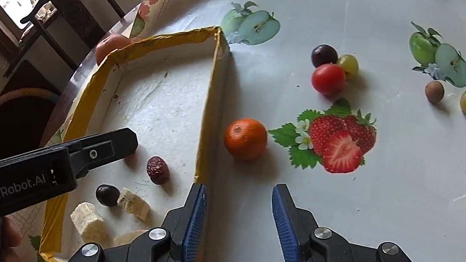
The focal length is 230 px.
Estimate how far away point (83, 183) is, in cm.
24.3
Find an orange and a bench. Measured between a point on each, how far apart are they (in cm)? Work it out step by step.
Orange: pixel (245, 138), depth ≈ 18.1 cm
Bench: pixel (401, 210), depth ≈ 13.8 cm
Offset in the image plane ≈ 13.1 cm
Depth offset = 18.1 − 13.8 = 4.3 cm
Straight-line distance = √(offset in the image plane² + depth offset²) = √(13.1² + 4.3²) = 13.8 cm
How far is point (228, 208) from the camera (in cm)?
18.5
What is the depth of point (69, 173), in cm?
7.1
